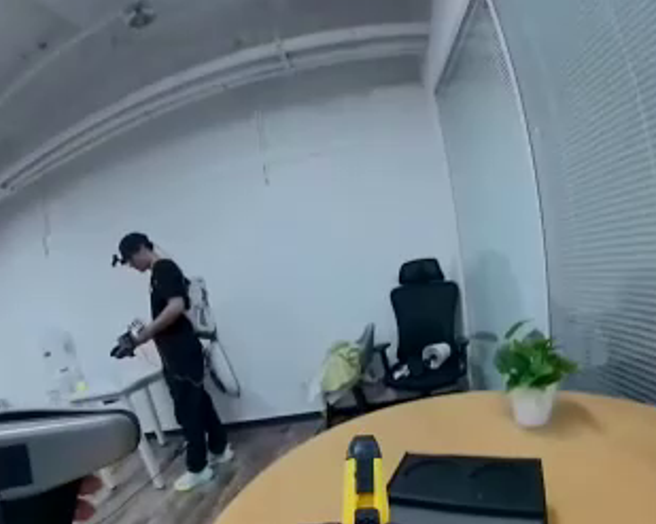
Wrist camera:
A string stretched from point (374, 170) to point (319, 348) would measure 1.49 meters.
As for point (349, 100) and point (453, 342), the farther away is point (349, 100).
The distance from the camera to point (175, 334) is 1.95 meters.
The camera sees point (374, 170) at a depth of 2.58 meters.
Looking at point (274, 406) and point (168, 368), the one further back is point (274, 406).
